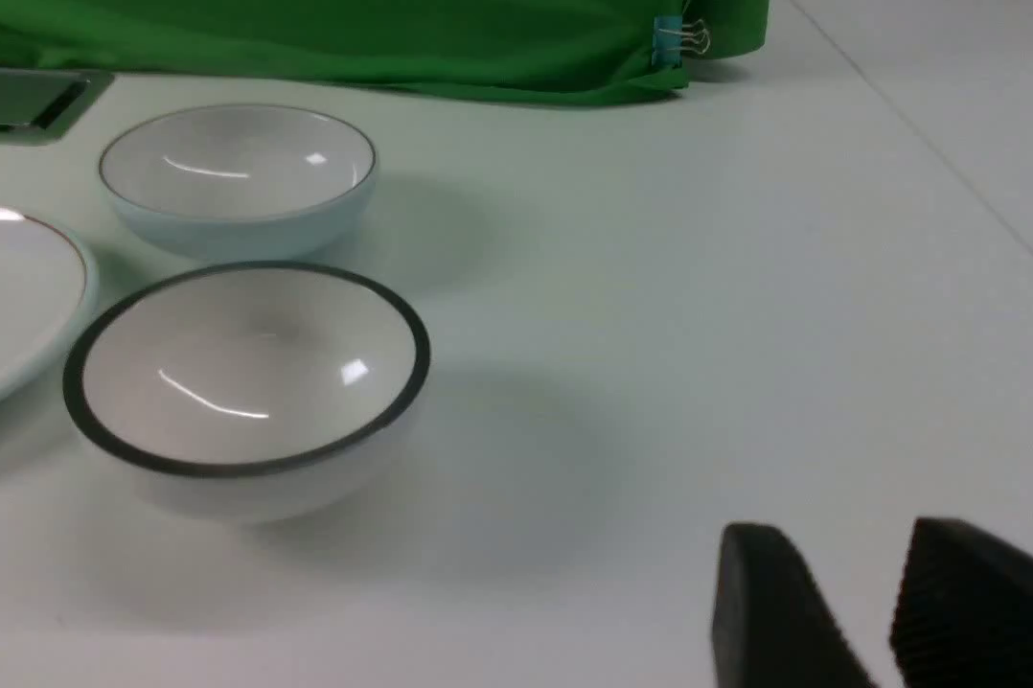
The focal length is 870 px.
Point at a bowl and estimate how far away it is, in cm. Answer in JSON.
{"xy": [242, 375], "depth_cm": 32.0}
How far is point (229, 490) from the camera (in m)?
0.248
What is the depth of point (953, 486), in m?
0.338
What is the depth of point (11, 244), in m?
0.398
